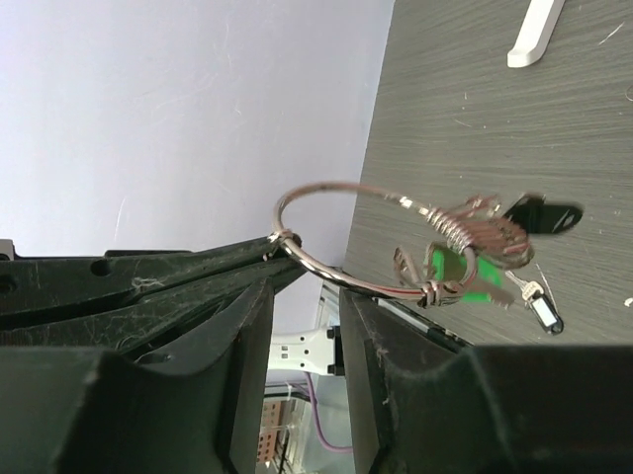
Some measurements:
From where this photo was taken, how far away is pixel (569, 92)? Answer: about 422 mm
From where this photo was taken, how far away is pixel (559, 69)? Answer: about 434 mm
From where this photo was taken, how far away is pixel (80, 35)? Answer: about 604 mm
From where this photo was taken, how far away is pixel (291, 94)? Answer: about 758 mm
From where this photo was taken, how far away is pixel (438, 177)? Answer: about 591 mm
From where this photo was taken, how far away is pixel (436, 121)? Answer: about 608 mm
